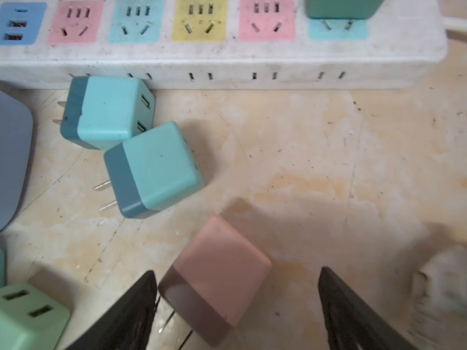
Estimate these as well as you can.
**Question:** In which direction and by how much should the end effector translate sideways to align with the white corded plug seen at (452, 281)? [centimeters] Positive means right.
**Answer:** 10.4

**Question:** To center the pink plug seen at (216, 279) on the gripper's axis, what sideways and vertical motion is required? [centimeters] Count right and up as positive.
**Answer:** [-0.8, 0.1]

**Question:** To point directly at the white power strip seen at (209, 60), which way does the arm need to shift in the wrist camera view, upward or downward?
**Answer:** up

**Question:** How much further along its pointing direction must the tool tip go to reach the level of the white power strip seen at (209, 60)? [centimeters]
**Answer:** 7.2

